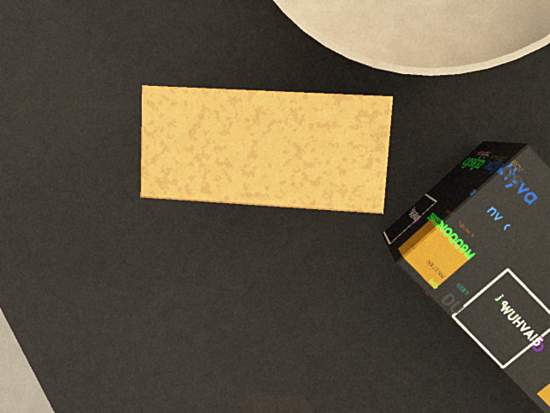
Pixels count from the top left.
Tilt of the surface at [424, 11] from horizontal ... 30 degrees
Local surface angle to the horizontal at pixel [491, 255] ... 0 degrees
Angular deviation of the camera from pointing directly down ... 10 degrees
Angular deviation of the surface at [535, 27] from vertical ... 33 degrees
